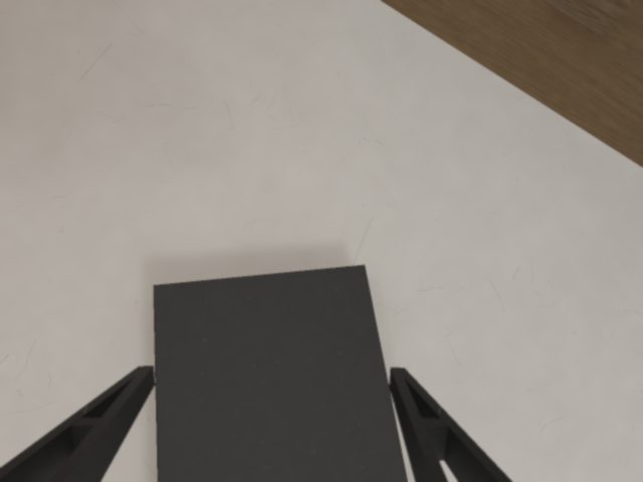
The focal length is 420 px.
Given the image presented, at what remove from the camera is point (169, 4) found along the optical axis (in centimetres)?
31.8

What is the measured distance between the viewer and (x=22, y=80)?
0.273 m

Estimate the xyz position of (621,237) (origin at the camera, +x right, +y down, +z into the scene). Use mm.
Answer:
(225, -3, 318)

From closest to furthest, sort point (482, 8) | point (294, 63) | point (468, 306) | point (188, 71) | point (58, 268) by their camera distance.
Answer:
point (58, 268) → point (468, 306) → point (188, 71) → point (294, 63) → point (482, 8)

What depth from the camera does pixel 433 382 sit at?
25.2cm

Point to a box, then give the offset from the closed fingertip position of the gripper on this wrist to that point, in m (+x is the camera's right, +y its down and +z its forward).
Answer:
(272, 381), offset (-0.011, 0.033, 0.097)

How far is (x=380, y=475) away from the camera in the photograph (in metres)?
0.209

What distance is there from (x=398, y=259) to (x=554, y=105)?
176.2 centimetres

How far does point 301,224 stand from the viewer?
0.273 metres

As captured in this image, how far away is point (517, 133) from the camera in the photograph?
337mm

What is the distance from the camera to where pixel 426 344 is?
260 mm

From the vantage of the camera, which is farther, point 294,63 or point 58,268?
point 294,63

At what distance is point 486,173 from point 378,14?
16.4 centimetres

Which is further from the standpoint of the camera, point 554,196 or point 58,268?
point 554,196

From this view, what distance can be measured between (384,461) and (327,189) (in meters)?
0.165

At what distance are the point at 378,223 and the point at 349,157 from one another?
5.3cm

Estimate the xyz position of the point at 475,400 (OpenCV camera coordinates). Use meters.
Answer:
(0.092, 0.095, 0.253)

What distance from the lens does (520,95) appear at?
1.157ft
